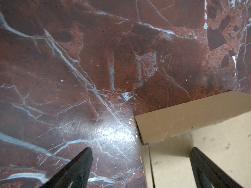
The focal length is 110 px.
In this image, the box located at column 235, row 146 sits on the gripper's right.
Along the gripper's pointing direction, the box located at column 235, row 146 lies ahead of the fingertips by 0.011 meters.
